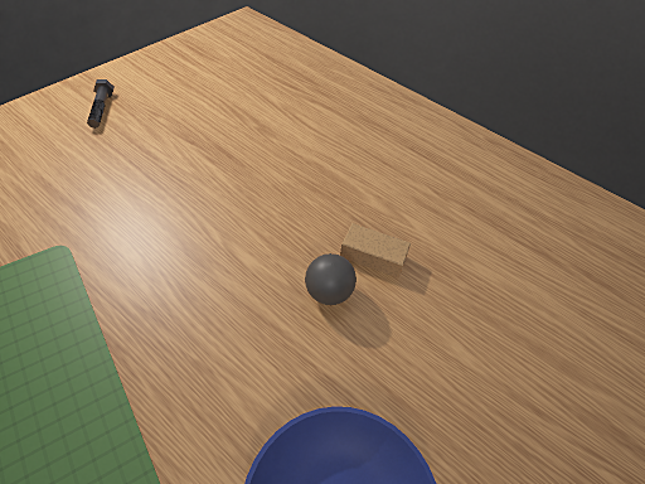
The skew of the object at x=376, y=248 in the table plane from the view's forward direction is 72 deg.
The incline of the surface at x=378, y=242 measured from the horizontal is 0 deg.
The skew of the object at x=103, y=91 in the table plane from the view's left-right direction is 83 deg.
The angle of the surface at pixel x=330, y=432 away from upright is 45 deg.
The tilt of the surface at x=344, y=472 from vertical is 90 deg.
